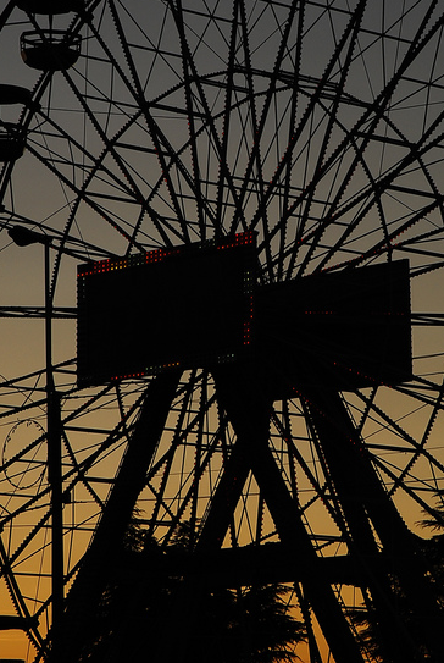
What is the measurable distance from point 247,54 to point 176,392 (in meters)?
6.04

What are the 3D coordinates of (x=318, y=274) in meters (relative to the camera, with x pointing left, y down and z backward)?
(-1.60, -0.95, -28.45)

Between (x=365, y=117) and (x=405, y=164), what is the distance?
1.26 m

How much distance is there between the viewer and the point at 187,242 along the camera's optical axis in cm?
2972

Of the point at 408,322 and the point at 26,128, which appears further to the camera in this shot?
the point at 26,128

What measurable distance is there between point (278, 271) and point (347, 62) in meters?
3.77

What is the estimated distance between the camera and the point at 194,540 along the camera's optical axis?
101 ft

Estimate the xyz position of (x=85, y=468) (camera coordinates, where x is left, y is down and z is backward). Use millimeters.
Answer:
(2335, 2344, -29854)

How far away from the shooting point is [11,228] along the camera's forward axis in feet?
102

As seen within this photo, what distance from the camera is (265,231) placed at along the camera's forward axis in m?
28.9

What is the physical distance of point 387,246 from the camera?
92.2 ft

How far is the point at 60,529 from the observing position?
26869mm

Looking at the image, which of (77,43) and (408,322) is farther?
(77,43)

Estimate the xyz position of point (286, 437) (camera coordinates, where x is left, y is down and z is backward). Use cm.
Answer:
(-104, 171, -2797)

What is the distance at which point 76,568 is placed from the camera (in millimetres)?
30722

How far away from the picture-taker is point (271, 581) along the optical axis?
29025 mm

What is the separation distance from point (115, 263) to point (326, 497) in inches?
239

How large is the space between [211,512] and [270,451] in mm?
2407

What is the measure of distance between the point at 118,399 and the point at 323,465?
4.51 m

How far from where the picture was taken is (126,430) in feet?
100.0
